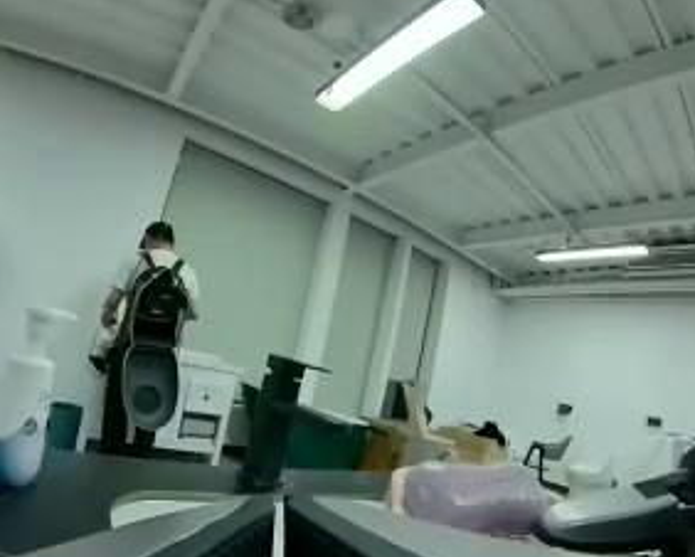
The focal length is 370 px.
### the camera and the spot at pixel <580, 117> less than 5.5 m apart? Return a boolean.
true

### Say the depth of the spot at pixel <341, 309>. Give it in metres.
3.822 m

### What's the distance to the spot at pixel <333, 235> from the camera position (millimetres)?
3688 mm

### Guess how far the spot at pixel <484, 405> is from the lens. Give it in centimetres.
508.0 cm

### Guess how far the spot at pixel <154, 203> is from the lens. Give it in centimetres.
264.2 cm

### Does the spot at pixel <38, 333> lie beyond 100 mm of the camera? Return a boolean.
true

